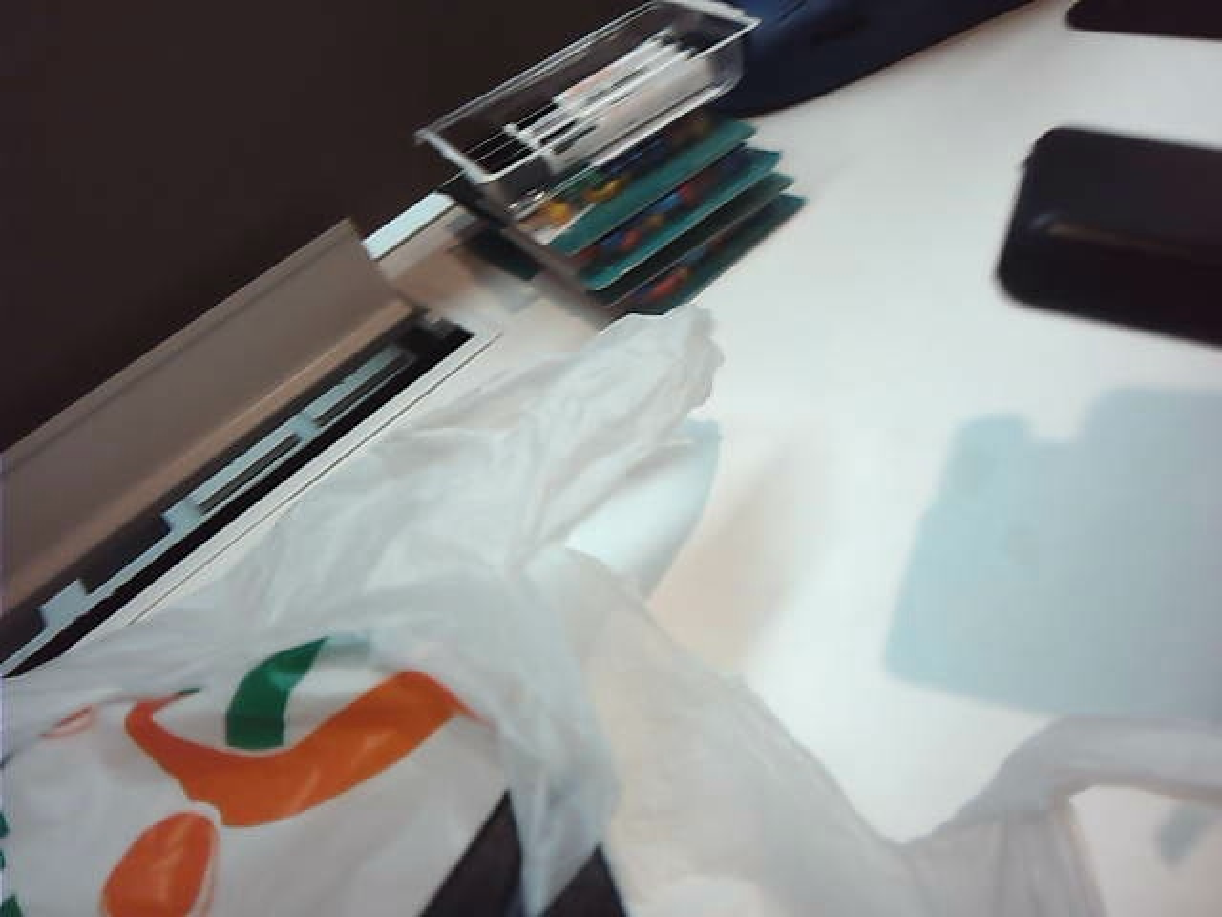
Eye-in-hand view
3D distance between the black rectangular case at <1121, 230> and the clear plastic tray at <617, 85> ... 381 mm
